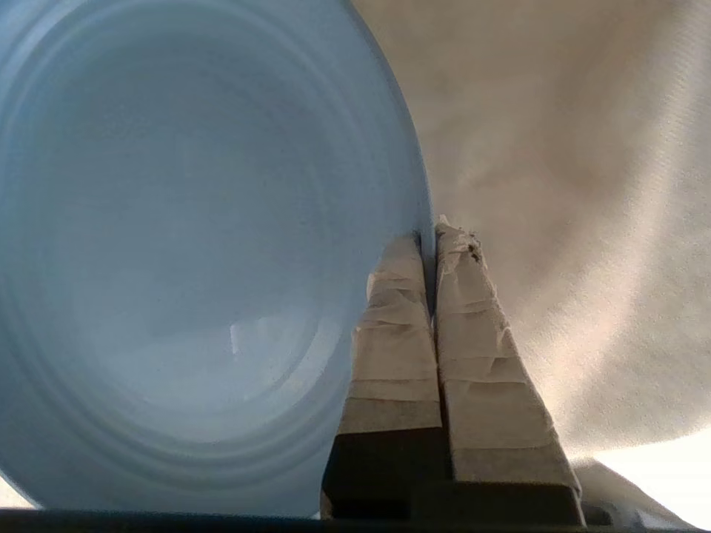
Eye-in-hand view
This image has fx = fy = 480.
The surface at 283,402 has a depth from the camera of 7 in.
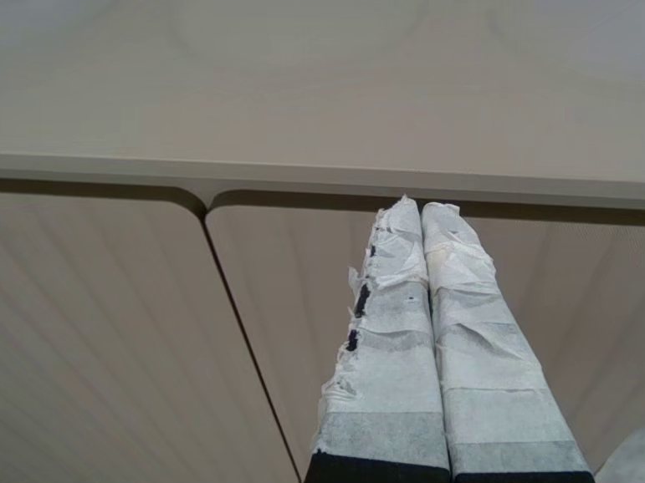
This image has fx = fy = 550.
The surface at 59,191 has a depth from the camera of 15 in.
